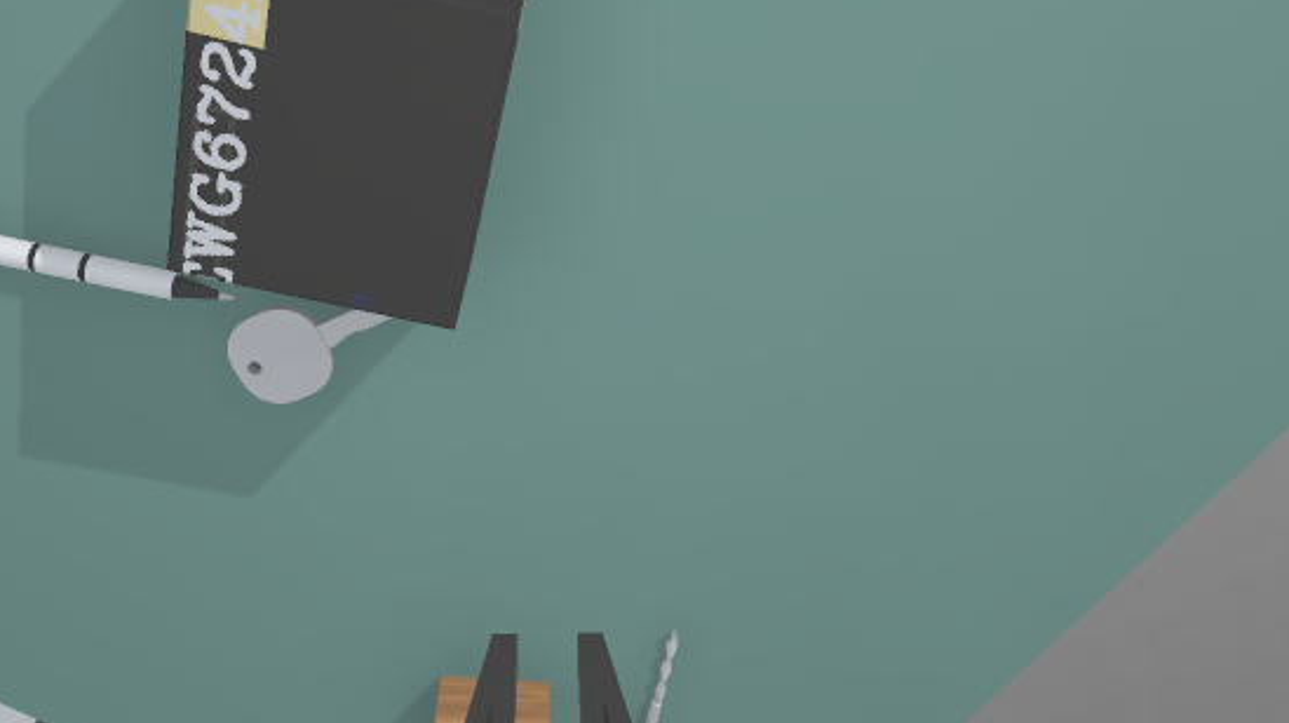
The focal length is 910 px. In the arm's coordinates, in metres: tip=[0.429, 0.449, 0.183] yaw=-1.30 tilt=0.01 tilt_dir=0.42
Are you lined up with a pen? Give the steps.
Pen: pixel (15, 252)
Where the gripper would land: (546, 358)
Gap right in the picture ≈ -0.139 m
Gap up in the picture ≈ 0.034 m
Picture right, in the arm's axes = (cos(yaw), sin(yaw)) = (cos(-1.30), sin(-1.30)) = (0.267, -0.964)
Picture up, in the arm's axes = (-sin(yaw), cos(yaw)) = (0.964, 0.267)
Move = gap right × picture right + gap up × picture up = -0.139 × (0.267, -0.964) + 0.034 × (0.964, 0.267) = (-0.004, 0.143) m
Target = tip + move = (0.429, 0.449) + (-0.004, 0.143) = (0.425, 0.592) m
Distance to move = √((-0.004)² + 0.143²) = 0.143 m
Lined up (within 0.02 m)? 0.143 ≥ 0.02, so no
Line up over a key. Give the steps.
Key: pixel (289, 350)
Where the gripper would land: (546, 358)
Gap right in the picture ≈ -0.072 m
Gap up in the picture ≈ 0.005 m
Picture right, in the arm's axes = (cos(yaw), sin(yaw)) = (cos(-1.30), sin(-1.30)) = (0.267, -0.964)
Picture up, in the arm's axes = (-sin(yaw), cos(yaw)) = (0.964, 0.267)
Move = gap right × picture right + gap up × picture up = -0.072 × (0.267, -0.964) + 0.005 × (0.964, 0.267) = (-0.014, 0.071) m
Target = tip + move = (0.429, 0.449) + (-0.014, 0.071) = (0.415, 0.520) m
Distance to move = √((-0.014)² + 0.071²) = 0.072 m
Already lined up (within 0.02 m)? 0.072 ≥ 0.02, so no
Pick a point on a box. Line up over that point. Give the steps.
Box: pixel (346, 104)
Where the gripper would land: (546, 358)
Gap right in the picture ≈ -0.041 m
Gap up in the picture ≈ 0.078 m
Picture right, in the arm's axes = (cos(yaw), sin(yaw)) = (cos(-1.30), sin(-1.30)) = (0.267, -0.964)
Picture up, in the arm's axes = (-sin(yaw), cos(yaw)) = (0.964, 0.267)
Move = gap right × picture right + gap up × picture up = -0.041 × (0.267, -0.964) + 0.078 × (0.964, 0.267) = (0.064, 0.060) m
Target = tip + move = (0.429, 0.449) + (0.064, 0.060) = (0.493, 0.509) m
Distance to move = √(0.064² + 0.060²) = 0.088 m
Already lined up (within 0.02 m)? 0.088 ≥ 0.02, so no
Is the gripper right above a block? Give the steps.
Block: pixel (529, 717)
Where the gripper would land: (546, 358)
Gap right in the picture ≈ -0.007 m
Gap up in the picture ≈ -0.117 m
Picture right, in the arm's axes = (cos(yaw), sin(yaw)) = (cos(-1.30), sin(-1.30)) = (0.267, -0.964)
Picture up, in the arm's axes = (-sin(yaw), cos(yaw)) = (0.964, 0.267)
Move = gap right × picture right + gap up × picture up = -0.007 × (0.267, -0.964) + (-0.117) × (0.964, 0.267) = (-0.115, -0.024) m
Target = tip + move = (0.429, 0.449) + (-0.115, -0.024) = (0.314, 0.425) m
Distance to move = √((-0.115)² + (-0.024)²) = 0.117 m
Lined up (within 0.02 m)? 0.117 ≥ 0.02, so no
